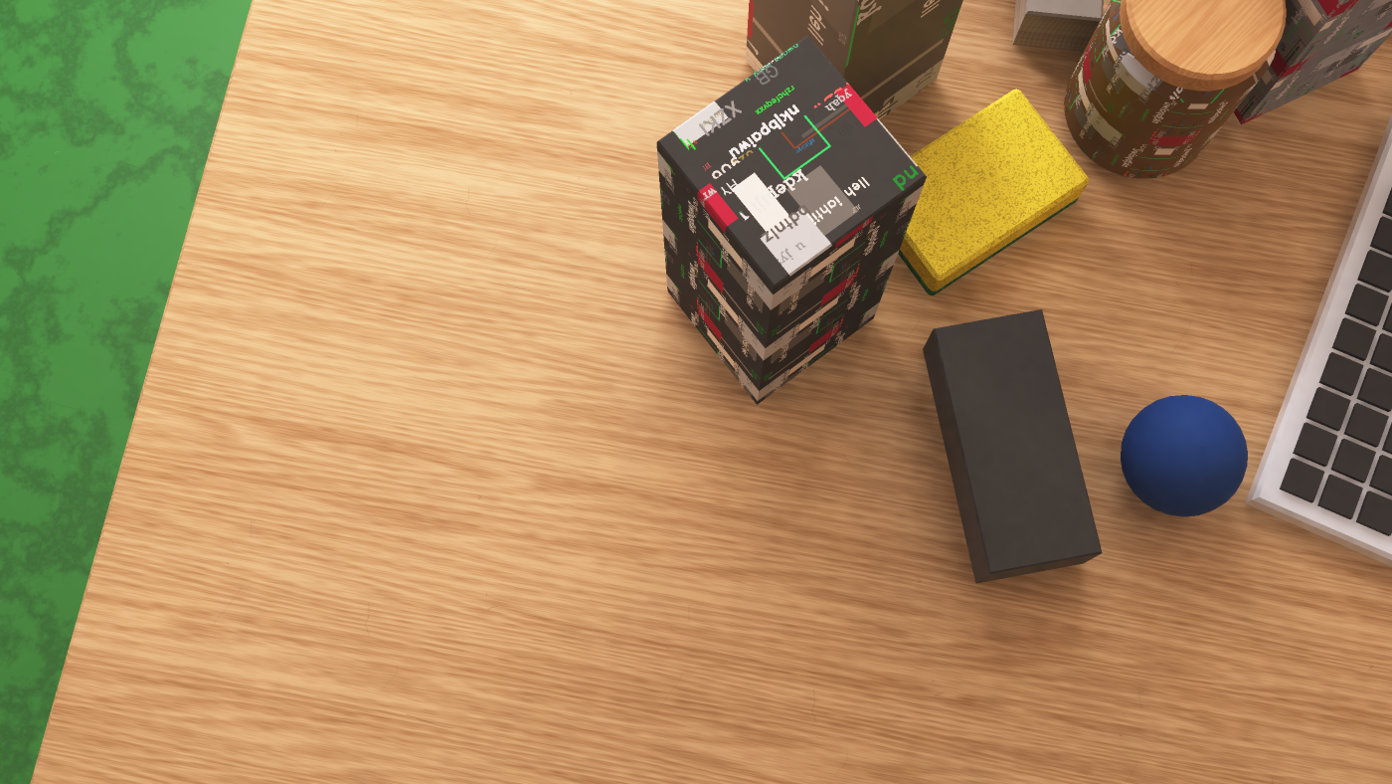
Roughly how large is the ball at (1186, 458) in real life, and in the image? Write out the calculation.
Physical span: about 5.5 cm
Edge pixels: (1140, 412), (1228, 500)
Span in the image = sqrt((1228 - 1140)^2 + (500 - 412)^2) = 124 px
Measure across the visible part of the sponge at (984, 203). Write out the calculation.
Physical span: about 6.3 cm
Edge pixels: (941, 137), (1011, 244)
Span in the image = sqrt((1011 - 941)^2 + (244 - 137)^2) = 128 px
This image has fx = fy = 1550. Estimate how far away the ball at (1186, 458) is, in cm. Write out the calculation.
Depth = focal length * physical span / span in the image = 1550 * 5.5 / 124 = 68.8 cm
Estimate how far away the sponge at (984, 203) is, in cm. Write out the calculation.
Depth = focal length * physical span / span in the image = 1550 * 6.3 / 128 = 76.3 cm
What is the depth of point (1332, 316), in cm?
75.5
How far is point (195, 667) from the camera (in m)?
0.73
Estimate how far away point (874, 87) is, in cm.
74.1
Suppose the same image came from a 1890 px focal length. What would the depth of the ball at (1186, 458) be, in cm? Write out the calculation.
Depth = focal length * physical span / span in the image = 1890 * 5.5 / 124 = 83.8 cm
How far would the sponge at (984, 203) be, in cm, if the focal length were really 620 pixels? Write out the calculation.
Depth = focal length * physical span / span in the image = 620 * 6.3 / 128 = 30.5 cm
